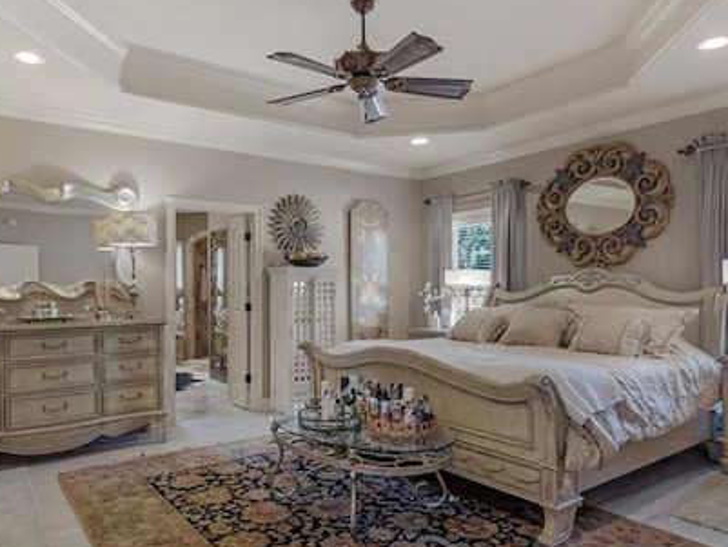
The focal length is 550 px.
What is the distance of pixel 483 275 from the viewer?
5807 mm

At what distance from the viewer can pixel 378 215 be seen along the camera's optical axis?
6.52m

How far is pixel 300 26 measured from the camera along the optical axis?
359 centimetres

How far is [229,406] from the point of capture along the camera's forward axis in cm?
584

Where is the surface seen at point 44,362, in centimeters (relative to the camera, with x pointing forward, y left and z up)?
(383, 234, -65)

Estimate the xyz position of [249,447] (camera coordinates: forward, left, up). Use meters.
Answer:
(4.24, 0.91, -1.38)

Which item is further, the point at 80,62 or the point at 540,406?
the point at 80,62

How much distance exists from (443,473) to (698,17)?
10.1ft

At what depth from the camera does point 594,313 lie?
437 centimetres

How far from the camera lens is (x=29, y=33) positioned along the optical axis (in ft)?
9.92

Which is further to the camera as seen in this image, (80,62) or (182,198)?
(182,198)

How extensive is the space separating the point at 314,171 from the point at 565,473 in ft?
13.6

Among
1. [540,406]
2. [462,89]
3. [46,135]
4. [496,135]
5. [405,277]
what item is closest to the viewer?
[540,406]

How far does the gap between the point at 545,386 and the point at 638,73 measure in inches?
99.2

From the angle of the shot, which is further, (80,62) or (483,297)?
(483,297)

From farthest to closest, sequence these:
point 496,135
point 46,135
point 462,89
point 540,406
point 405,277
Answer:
point 405,277
point 496,135
point 46,135
point 462,89
point 540,406

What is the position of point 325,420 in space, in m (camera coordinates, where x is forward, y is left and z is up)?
(3.15, 0.23, -0.85)

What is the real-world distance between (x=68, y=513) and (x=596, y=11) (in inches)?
172

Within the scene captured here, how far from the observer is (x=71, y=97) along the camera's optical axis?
4032 mm

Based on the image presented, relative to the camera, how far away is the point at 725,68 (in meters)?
3.97

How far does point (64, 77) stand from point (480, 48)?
2.93m

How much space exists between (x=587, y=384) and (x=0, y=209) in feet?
14.1

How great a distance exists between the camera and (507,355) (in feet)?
12.6
